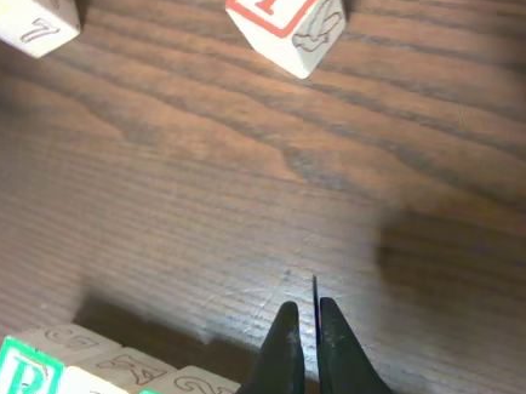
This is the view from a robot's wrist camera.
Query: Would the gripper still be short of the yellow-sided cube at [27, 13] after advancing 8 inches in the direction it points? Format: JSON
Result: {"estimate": false}
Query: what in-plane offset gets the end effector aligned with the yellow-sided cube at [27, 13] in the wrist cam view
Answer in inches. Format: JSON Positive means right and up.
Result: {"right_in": -4.9, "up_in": 2.8}
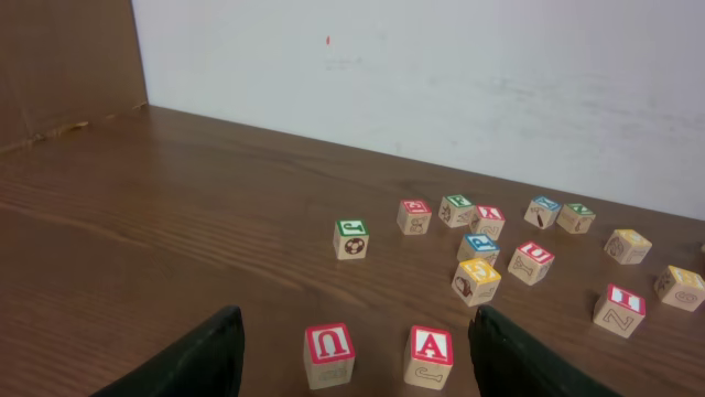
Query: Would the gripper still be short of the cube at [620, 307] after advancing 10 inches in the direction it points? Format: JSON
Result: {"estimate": false}
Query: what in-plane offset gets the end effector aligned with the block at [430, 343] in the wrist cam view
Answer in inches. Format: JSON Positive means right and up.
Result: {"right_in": 2.2, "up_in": -5.4}
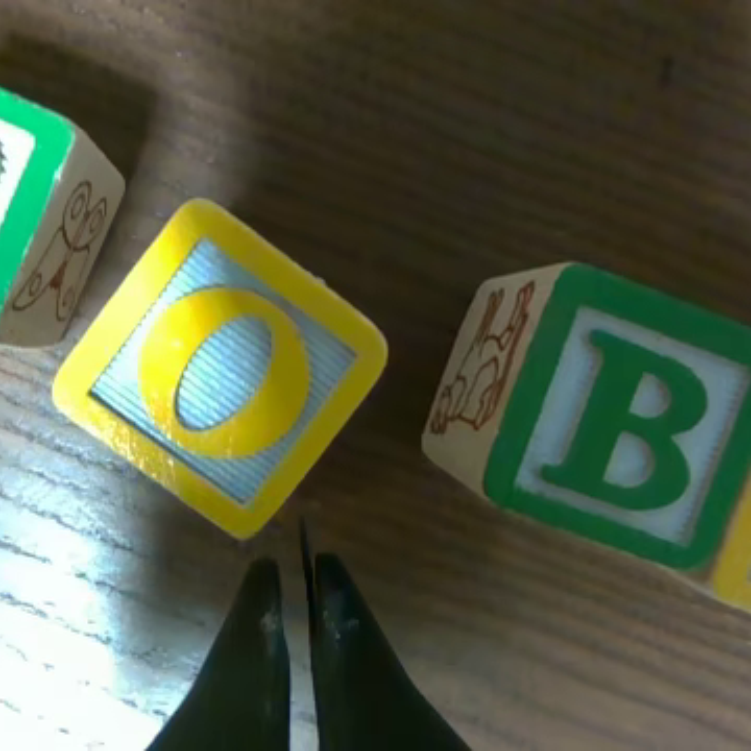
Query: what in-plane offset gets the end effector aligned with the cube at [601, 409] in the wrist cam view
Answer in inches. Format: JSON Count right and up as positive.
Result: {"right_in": 1.5, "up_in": 1.3}
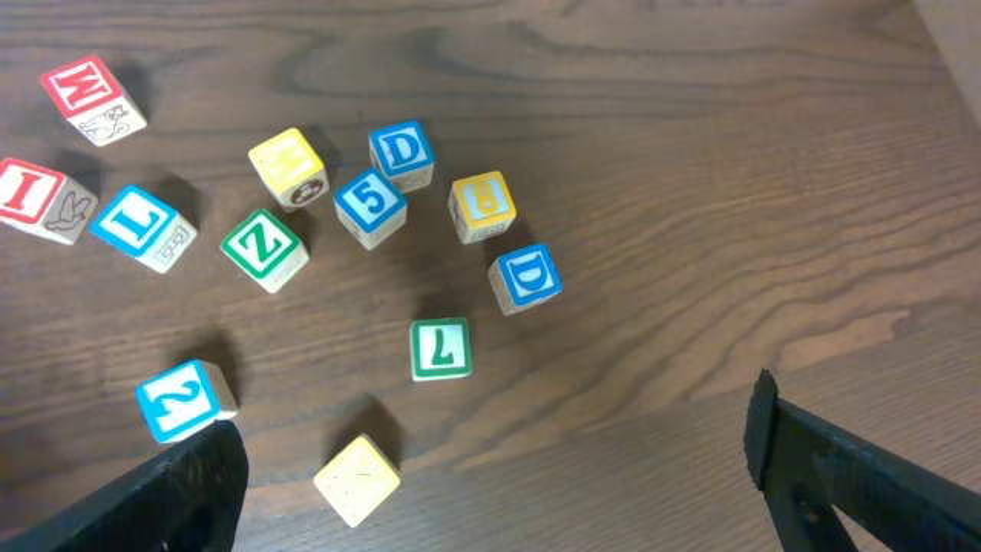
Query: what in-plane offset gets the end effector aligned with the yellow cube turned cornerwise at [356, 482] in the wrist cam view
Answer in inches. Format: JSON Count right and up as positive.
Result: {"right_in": -2.5, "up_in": -4.7}
